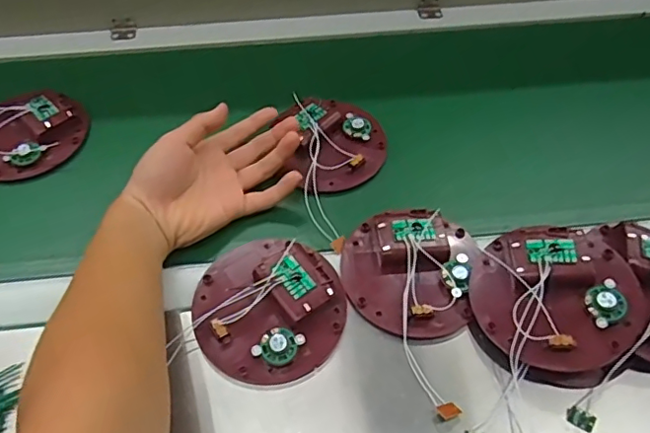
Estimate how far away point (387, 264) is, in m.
0.455
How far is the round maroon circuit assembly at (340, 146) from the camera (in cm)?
55.5
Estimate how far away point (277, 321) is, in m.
0.433
